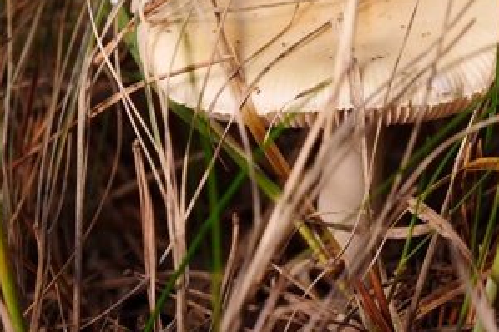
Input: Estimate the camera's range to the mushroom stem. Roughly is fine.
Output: 310 millimetres
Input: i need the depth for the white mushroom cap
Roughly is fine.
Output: 286 millimetres
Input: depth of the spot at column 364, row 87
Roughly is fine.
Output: 267 millimetres
